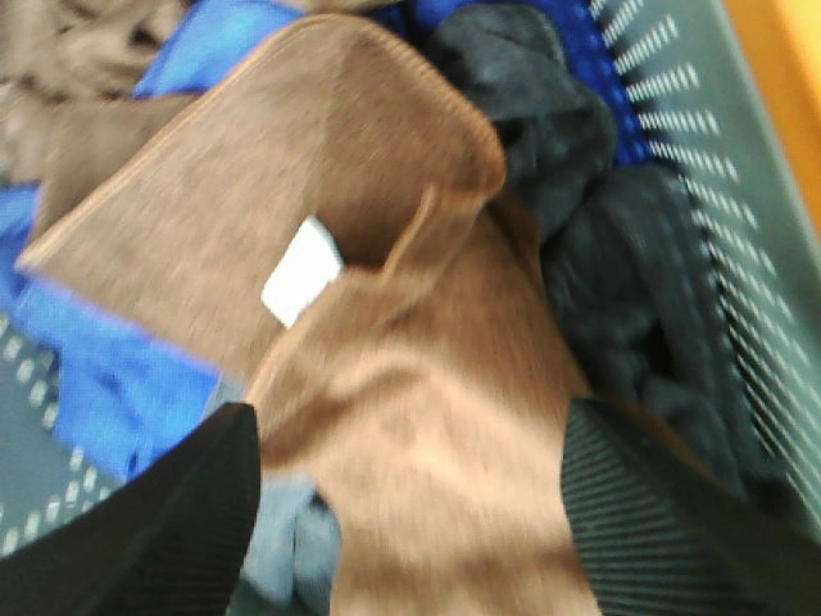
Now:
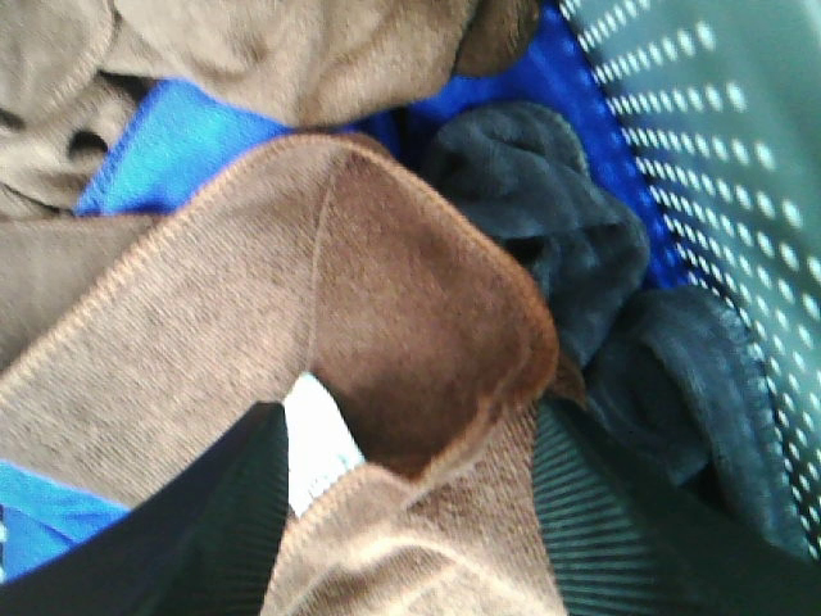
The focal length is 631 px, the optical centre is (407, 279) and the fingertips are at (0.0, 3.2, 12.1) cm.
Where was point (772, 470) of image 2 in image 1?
[713, 329]
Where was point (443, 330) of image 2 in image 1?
[420, 180]
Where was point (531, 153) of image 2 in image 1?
[513, 43]
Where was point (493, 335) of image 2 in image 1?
[460, 180]
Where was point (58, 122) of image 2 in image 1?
[123, 14]
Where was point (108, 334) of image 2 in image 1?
[151, 192]
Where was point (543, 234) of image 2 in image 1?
[522, 116]
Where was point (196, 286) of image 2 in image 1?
[224, 153]
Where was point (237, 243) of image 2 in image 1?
[260, 115]
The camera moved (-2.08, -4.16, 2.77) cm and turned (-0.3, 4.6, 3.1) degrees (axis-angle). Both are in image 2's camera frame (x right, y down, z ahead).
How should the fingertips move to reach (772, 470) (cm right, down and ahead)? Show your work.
Same point in image 1: (713, 329)
Lens distortion: small
Corrected for the turn = (713, 329) rotated by (0.3, -4.6, -3.1) degrees = (655, 309)
Disparity in y = 309 - 470 = -161 px
Pixels from centre = 309 - 279 = 30 px
Depth = (focal length · move down - pixels from centre · move ahead) / disparity = (631 · (-4.16) - 30 · 2.77) / (-161) = (-2624.96 - 83.1) / (-161) = -2708.06 / (-161) = 16.8 cm
Right of the camera = (x - centre x) · depth / focal length = (772 - 407) · 16.8 / 631 = 9.7 cm
Down from the camera = (y - centre y) · depth / focal length = (470 - 279) · 16.8 / 631 = 5.1 cm
Offset = (right, down, depth) - fingertips = (9.7, 5.1, 16.8) - (0.0, 3.2, 12.1) = (9.7, 1.9, 4.7) cm
Is that point where the fingertips would close? no
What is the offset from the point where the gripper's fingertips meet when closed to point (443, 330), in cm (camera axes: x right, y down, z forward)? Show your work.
Same point in image 1: (420, 180)
Lens distortion: small
Corrected for the turn = (420, 180) rotated by (0.3, -4.6, -3.1) degrees = (364, 177)
Disparity in y = 177 - 330 = -153 px
Pixels from centre = 177 - 279 = -102 px
Depth = (focal length · move down - pixels from centre · move ahead) / disparity = (631 · (-4.16) - (-102) · 2.77) / (-153) = (-2624.96 - (-282.54)) / (-153) = -2342.42 / (-153) = 15.3 cm
Right of the camera = (x - centre x) · depth / focal length = (443 - 407) · 15.3 / 631 = 0.9 cm
Down from the camera = (y - centre y) · depth / focal length = (330 - 279) · 15.3 / 631 = 1.2 cm
Offset = (right, down, depth) - fingertips = (0.9, 1.2, 15.3) - (0.0, 3.2, 12.1) = (0.9, -2.0, 3.2) cm
Is that point where the fingertips would close? no
